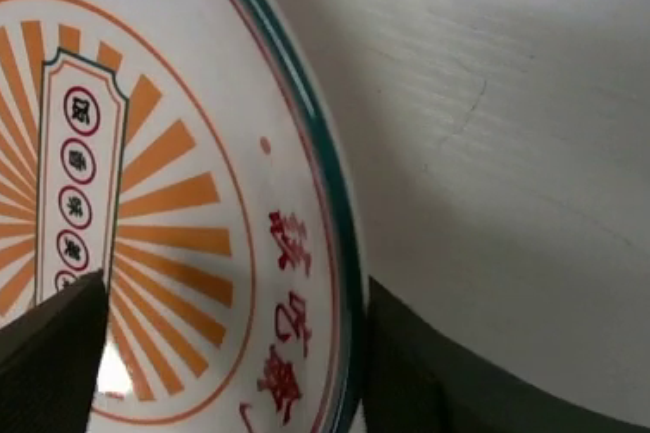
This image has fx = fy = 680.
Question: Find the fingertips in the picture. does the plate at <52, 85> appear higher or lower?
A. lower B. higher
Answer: B

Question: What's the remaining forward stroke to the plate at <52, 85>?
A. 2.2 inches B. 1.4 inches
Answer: A

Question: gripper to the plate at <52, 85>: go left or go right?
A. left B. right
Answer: A

